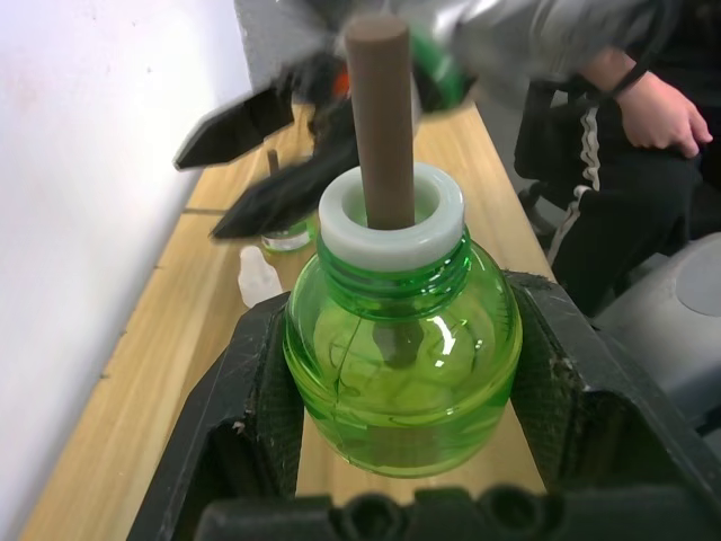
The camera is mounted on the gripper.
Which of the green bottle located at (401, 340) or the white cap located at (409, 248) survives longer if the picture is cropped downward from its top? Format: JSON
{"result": "the green bottle"}
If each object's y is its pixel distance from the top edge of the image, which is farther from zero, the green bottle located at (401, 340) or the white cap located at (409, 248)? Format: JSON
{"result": "the green bottle"}
